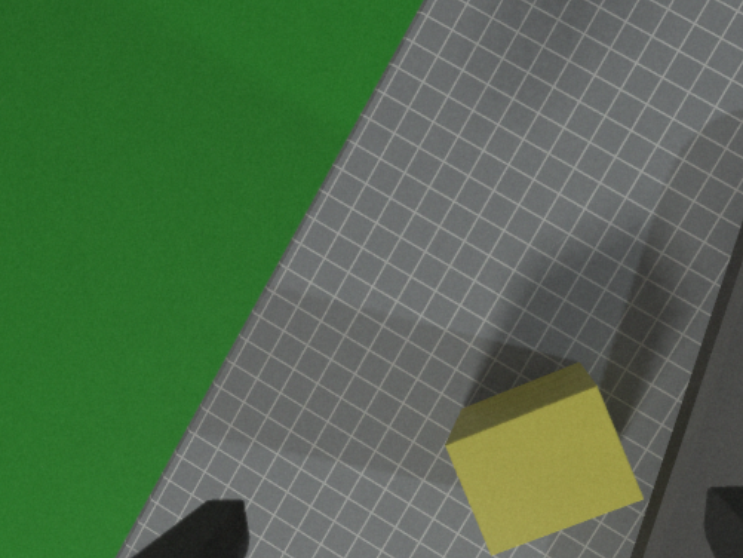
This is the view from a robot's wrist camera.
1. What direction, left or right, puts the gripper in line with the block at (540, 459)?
right
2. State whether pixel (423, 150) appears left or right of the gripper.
left
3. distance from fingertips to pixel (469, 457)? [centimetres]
approx. 5.8 cm
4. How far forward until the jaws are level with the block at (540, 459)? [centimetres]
approx. 5.2 cm
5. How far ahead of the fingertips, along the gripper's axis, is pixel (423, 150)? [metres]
approx. 0.130 m
